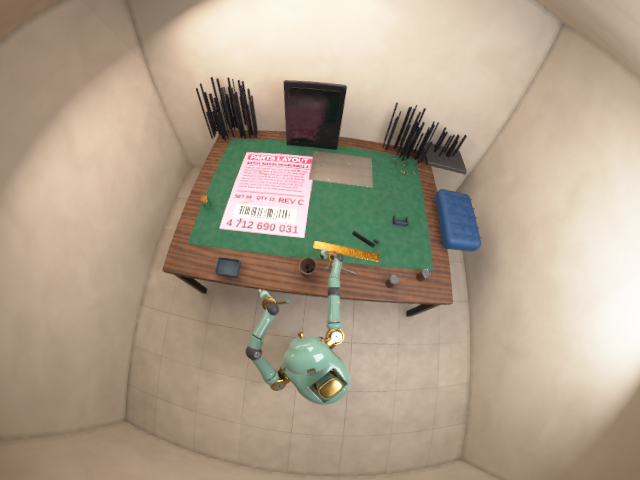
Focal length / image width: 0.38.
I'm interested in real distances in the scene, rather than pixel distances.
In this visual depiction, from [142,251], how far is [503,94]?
3.804 metres

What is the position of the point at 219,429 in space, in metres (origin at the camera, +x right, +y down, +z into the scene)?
(-0.903, 1.702, 1.559)

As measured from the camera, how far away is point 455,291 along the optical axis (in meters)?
2.277

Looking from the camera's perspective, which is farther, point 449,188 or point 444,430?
point 449,188

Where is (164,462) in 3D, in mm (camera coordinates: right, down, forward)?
(-1252, 1792, 1040)

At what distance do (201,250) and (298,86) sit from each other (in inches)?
53.65

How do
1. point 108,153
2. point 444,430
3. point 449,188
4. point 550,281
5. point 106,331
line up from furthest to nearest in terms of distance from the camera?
1. point 449,188
2. point 444,430
3. point 106,331
4. point 108,153
5. point 550,281

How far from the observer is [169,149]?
2.240 m

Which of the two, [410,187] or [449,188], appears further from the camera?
[449,188]

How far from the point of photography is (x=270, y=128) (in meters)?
2.226

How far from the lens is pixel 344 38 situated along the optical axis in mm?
1343

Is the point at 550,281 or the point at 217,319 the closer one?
the point at 550,281

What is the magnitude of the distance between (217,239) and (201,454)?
203.6 cm

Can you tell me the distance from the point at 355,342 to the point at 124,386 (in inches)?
95.29

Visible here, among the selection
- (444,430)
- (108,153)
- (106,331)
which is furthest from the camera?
(444,430)

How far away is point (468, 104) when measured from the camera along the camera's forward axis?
5.397ft

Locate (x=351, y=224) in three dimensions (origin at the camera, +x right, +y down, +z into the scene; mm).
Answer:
(225, -111, 1711)

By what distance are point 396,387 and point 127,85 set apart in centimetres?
362.0

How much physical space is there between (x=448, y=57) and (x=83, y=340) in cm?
367.2

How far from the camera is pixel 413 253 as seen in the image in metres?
1.639

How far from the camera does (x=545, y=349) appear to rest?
1056mm

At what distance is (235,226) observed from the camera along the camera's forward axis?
5.406 ft

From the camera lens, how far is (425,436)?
1601 millimetres
